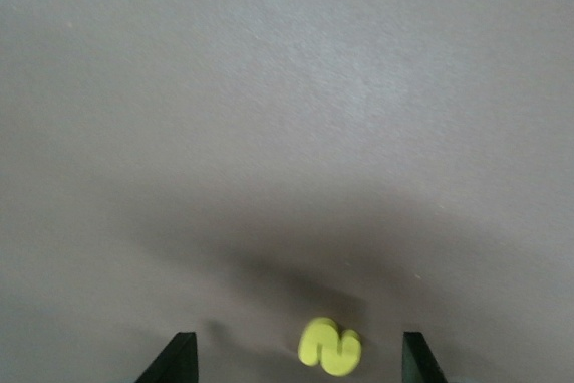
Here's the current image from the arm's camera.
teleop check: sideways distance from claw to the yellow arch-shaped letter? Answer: 0.4 inches to the right or so.
